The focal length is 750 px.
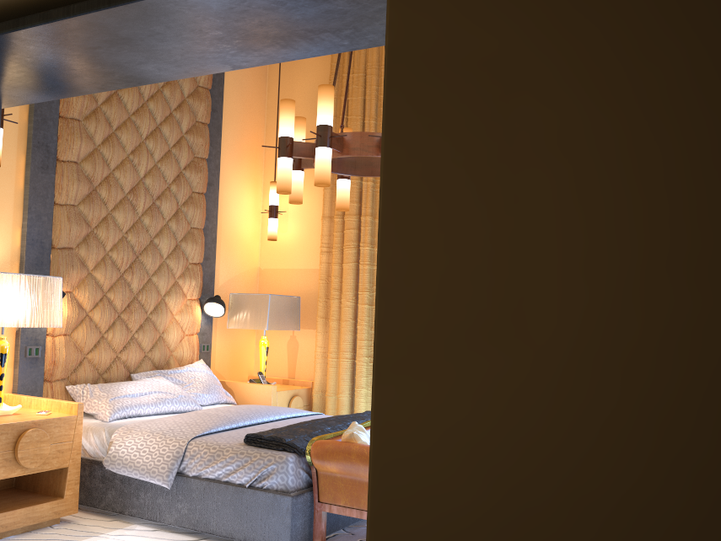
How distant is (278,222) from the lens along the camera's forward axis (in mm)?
6948

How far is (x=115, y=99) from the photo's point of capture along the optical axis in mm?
5331

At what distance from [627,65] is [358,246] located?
5476mm

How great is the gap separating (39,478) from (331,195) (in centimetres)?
332

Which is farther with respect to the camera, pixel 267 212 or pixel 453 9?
pixel 267 212

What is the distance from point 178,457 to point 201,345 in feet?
6.97

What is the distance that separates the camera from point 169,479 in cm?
408

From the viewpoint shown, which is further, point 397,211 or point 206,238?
point 206,238

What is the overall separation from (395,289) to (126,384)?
451 cm

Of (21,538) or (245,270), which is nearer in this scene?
(21,538)

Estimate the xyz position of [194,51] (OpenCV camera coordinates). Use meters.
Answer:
(-0.54, -0.72, 2.44)

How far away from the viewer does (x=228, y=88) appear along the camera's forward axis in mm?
6613

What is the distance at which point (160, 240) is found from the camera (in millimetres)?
5729

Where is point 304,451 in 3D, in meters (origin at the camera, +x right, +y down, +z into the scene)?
(-0.30, 0.96, 3.94)

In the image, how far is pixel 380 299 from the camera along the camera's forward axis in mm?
1019

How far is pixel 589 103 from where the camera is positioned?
907 mm

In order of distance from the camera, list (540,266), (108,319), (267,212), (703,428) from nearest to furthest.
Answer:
1. (703,428)
2. (540,266)
3. (108,319)
4. (267,212)

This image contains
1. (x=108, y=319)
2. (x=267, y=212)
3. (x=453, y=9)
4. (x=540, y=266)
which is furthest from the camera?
(x=267, y=212)

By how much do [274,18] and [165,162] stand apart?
151 inches

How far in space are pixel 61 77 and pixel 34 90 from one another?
25 centimetres

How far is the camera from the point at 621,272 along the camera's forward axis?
87 cm

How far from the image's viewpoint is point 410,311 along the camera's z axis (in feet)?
3.27

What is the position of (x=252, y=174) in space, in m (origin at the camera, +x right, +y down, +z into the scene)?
(-1.00, -0.90, 6.93)
